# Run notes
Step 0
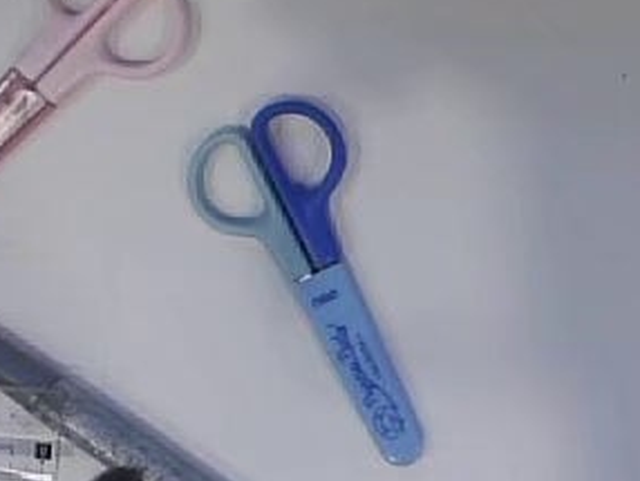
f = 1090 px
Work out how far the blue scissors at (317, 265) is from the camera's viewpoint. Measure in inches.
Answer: Roughly 13.9 in
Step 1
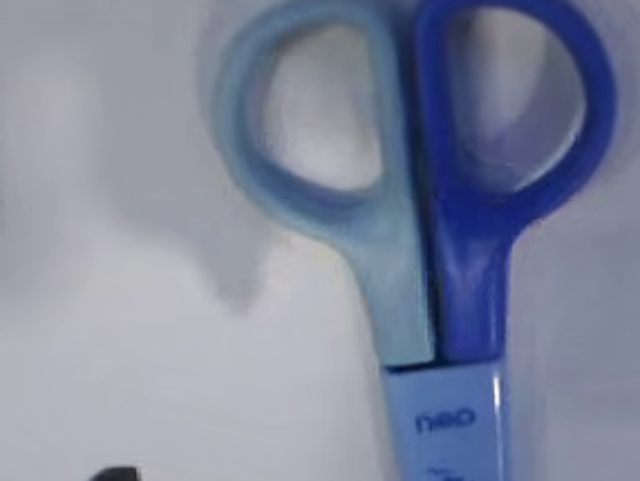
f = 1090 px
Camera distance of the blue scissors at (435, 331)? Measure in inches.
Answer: Roughly 6.1 in
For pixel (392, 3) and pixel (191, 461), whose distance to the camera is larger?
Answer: Pixel (191, 461)
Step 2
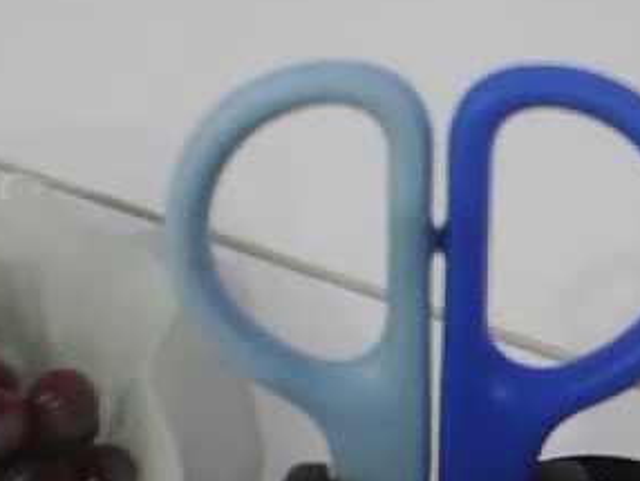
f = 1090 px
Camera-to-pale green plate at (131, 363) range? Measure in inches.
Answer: Roughly 12.9 in
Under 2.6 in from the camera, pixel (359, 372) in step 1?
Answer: No
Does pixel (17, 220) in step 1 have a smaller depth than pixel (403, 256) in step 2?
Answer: No
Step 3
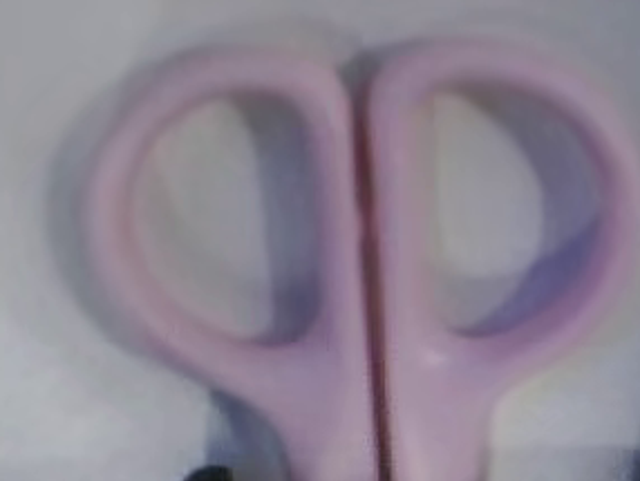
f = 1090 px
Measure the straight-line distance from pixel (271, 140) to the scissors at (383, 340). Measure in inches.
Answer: Roughly 0.9 in
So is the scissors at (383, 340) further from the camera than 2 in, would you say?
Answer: Yes
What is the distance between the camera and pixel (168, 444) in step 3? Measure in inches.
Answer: Roughly 4.7 in
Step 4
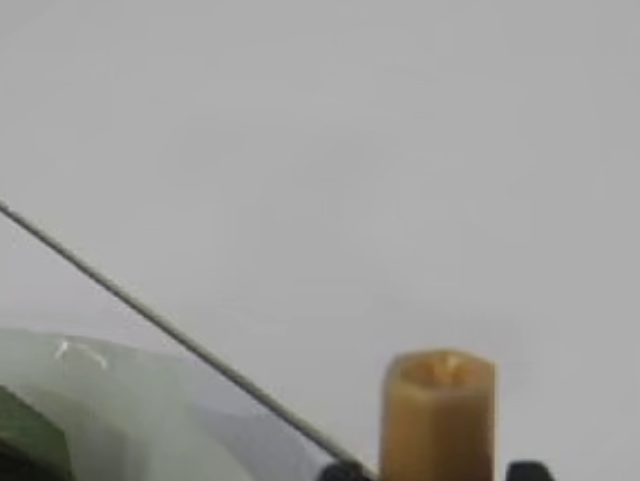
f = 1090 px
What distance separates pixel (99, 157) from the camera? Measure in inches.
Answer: Roughly 22.3 in
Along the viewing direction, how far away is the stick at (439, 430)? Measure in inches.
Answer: Roughly 4.0 in
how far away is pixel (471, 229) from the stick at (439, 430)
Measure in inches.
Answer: Roughly 14.8 in
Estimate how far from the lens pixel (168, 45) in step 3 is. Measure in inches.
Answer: Roughly 4.1 in
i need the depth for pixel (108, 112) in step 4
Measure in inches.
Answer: Roughly 23.4 in
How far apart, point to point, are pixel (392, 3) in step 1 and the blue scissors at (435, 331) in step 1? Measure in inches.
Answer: Roughly 1.8 in
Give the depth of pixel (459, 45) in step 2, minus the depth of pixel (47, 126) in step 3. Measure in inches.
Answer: 13.2 in
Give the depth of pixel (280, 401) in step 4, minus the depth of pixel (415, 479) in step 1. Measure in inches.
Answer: 10.6 in
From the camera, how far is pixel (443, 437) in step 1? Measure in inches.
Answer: Roughly 6.2 in
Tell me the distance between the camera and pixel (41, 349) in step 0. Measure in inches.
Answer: Roughly 14.8 in
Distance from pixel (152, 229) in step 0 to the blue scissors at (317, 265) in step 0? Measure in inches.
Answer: Roughly 2.2 in
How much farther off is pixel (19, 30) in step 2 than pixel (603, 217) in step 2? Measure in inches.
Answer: Roughly 6.0 in
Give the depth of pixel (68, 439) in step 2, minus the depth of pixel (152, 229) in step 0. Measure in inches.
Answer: -2.9 in
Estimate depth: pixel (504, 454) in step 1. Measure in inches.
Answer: Roughly 6.3 in
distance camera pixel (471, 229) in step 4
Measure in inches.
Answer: Roughly 18.7 in
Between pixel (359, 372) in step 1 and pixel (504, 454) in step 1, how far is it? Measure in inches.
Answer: Roughly 1.0 in
